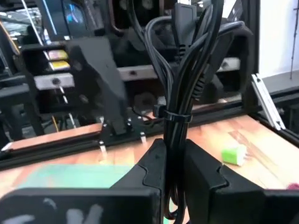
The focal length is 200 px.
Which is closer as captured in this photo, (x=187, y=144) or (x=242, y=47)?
(x=187, y=144)

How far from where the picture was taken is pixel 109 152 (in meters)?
0.518

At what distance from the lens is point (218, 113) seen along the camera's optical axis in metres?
0.573

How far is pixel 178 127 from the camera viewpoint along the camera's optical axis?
9.1 centimetres

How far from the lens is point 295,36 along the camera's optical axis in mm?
3150

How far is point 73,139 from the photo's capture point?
58.8 cm

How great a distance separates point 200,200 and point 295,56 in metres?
4.098

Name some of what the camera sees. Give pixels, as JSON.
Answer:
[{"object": "black coiled cable", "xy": [180, 56]}]

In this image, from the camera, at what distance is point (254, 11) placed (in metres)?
0.456

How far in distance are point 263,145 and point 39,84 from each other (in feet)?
1.426

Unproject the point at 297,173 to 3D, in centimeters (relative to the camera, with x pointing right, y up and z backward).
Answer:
(25.5, -10.6, -33.5)

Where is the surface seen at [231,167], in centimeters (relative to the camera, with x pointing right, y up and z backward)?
(15.7, -10.6, -37.7)

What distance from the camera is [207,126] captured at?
54.5 centimetres

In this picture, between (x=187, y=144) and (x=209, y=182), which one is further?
(x=187, y=144)

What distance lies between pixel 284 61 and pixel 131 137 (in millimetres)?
3675

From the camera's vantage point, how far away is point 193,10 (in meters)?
0.099

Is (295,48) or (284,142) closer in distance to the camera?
(284,142)

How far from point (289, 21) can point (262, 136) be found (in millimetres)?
3544
